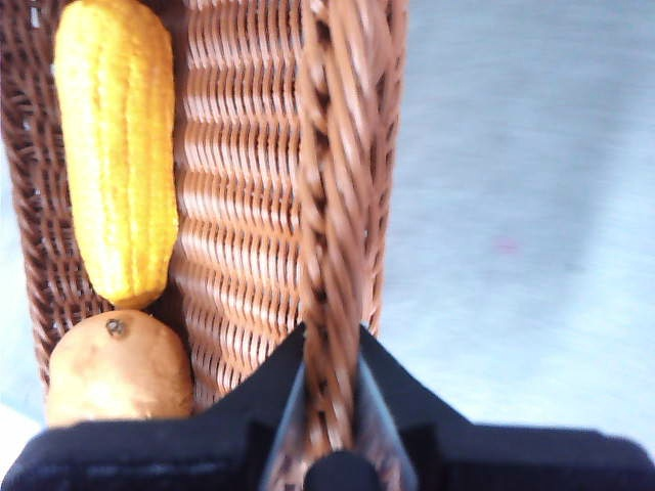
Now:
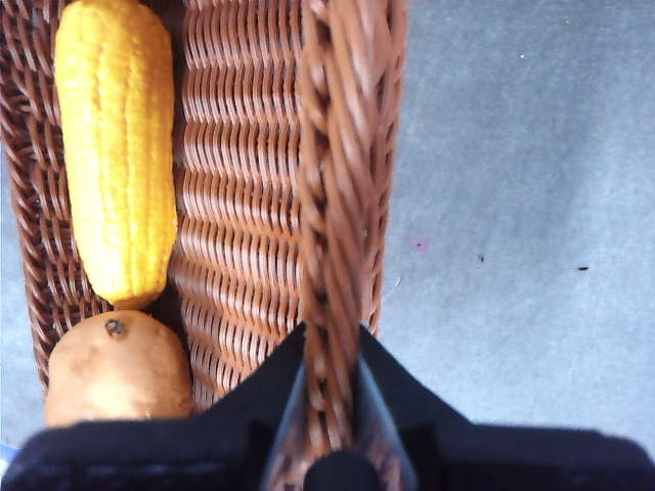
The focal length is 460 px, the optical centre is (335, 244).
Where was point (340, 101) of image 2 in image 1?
moved
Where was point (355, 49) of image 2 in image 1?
moved
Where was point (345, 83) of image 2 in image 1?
moved
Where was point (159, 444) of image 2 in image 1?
on the gripper
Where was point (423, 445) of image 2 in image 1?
on the gripper
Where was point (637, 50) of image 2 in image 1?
out of view
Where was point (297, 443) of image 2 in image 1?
on the gripper
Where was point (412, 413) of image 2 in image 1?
on the gripper
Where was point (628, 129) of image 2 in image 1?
out of view
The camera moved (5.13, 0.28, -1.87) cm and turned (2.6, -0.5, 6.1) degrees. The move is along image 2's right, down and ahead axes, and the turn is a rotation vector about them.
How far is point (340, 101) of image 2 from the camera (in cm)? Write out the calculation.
Match in image 1: it moved, so can't triangulate
Depth ≈ 9.6 cm
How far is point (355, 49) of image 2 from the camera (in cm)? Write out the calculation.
Match in image 1: it moved, so can't triangulate
Depth ≈ 9.3 cm
